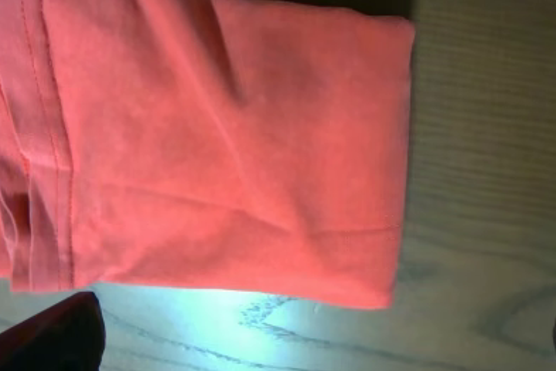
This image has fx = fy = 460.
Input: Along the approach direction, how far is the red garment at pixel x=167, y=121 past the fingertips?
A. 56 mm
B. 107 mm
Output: B. 107 mm
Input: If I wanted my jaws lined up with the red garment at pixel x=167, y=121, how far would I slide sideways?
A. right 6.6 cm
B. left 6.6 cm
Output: B. left 6.6 cm
